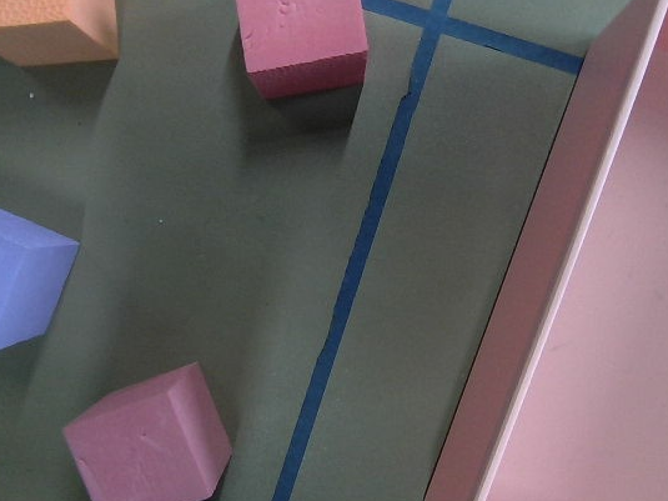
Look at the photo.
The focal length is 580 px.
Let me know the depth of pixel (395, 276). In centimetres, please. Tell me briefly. Maybe 34 cm.
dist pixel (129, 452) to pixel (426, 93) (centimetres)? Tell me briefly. That's roughly 25 cm.
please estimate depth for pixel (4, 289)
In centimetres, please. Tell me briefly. 29 cm.
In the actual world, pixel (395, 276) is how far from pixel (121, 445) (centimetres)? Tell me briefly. roughly 17 cm
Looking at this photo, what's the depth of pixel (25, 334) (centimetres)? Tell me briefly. About 32 cm from the camera.
